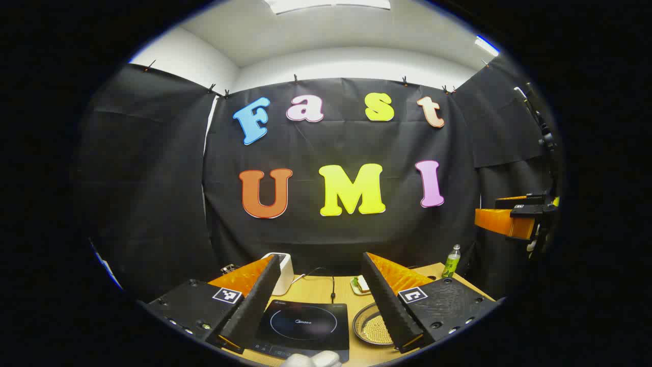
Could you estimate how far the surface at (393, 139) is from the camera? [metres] 0.824 m
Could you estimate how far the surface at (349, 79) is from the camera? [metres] 0.854 m
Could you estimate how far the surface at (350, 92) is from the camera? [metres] 0.846 m
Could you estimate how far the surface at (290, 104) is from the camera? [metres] 0.843 m
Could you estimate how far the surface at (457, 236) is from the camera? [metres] 0.671 m
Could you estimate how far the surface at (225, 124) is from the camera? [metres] 0.837 m
